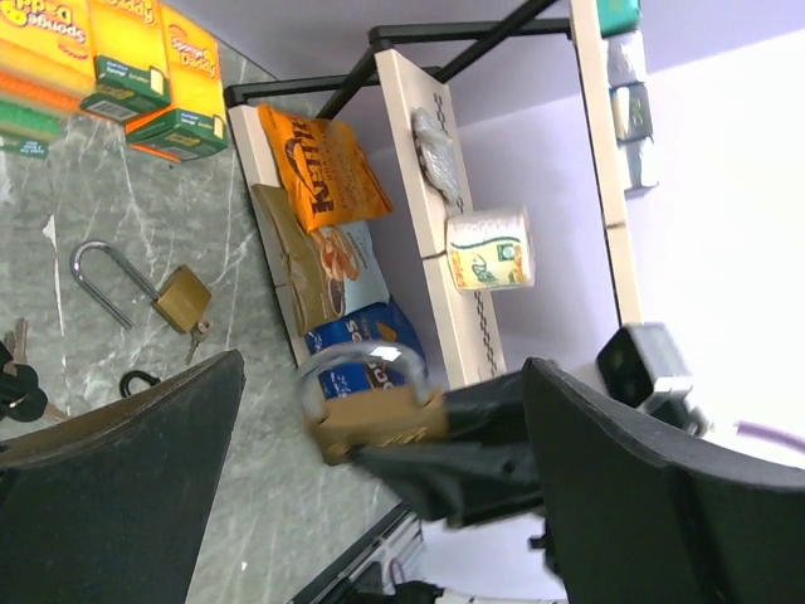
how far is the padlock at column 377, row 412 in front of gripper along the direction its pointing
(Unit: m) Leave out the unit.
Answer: 0.028
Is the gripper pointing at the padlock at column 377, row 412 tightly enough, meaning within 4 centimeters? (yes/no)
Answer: no
